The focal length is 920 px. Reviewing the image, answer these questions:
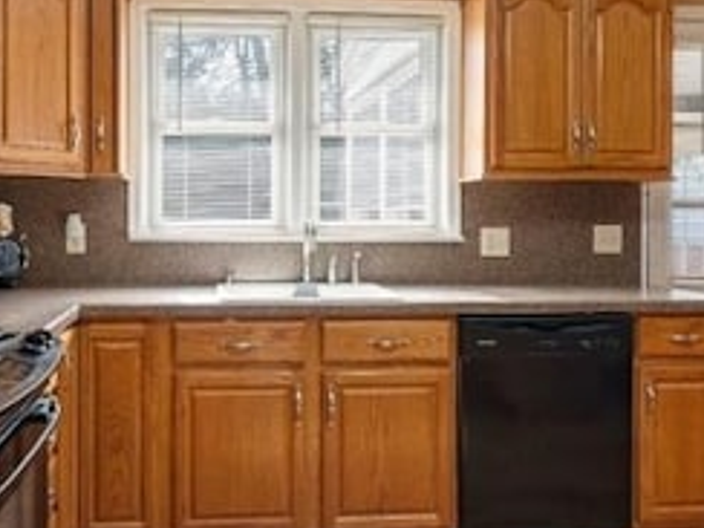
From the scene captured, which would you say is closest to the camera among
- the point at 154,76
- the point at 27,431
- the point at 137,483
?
the point at 27,431

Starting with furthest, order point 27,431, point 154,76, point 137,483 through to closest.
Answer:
point 154,76 → point 137,483 → point 27,431

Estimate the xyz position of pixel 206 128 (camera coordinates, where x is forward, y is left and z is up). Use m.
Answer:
(3.71, 0.60, 0.56)

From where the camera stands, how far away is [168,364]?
3.08 meters

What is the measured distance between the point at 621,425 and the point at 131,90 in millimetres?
2228

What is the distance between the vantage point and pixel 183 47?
3.70 meters

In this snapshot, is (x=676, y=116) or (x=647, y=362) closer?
(x=647, y=362)

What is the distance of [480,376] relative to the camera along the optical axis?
325 centimetres

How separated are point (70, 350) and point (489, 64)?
184 centimetres

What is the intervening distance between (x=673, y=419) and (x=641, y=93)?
47.7 inches

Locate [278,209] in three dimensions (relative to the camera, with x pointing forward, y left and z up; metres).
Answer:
(3.78, 0.31, 0.23)

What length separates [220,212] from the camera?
3.74m

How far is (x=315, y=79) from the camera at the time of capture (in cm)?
378

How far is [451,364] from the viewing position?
3.24 metres

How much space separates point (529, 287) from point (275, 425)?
1.26 metres

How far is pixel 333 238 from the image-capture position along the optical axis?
3788 mm

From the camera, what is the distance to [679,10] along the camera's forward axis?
158 inches

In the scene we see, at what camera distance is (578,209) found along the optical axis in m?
3.94

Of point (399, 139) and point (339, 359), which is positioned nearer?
point (339, 359)

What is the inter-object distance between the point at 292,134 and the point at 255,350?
1.05m

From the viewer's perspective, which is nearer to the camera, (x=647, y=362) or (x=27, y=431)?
(x=27, y=431)

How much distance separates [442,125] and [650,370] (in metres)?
1.26

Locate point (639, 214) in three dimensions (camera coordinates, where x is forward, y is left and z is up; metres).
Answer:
(3.98, -1.19, 0.21)
